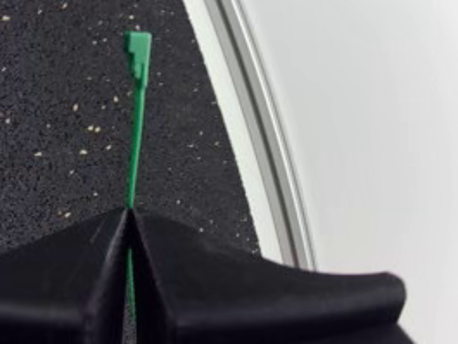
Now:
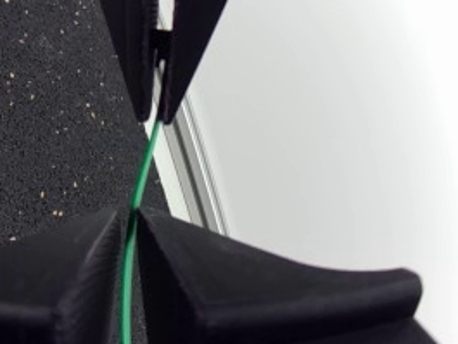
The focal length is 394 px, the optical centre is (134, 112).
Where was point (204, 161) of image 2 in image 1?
[267, 85]
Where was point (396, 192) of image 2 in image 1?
out of view
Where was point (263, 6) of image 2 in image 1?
out of view
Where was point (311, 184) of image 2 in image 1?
[382, 110]
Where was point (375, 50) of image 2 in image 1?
out of view
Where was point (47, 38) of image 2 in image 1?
out of view
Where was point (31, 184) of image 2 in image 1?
[63, 95]
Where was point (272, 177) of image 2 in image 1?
[340, 102]
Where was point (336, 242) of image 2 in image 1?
[408, 178]
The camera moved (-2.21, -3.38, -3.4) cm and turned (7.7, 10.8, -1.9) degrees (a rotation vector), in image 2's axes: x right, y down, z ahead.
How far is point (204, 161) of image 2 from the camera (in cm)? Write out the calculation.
In image 1: (267, 85)
Lens distortion: too large to triangulate
Depth: about 55.4 cm
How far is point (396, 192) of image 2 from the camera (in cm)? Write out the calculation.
In image 1: out of view, so can't triangulate
Depth: about 45.0 cm
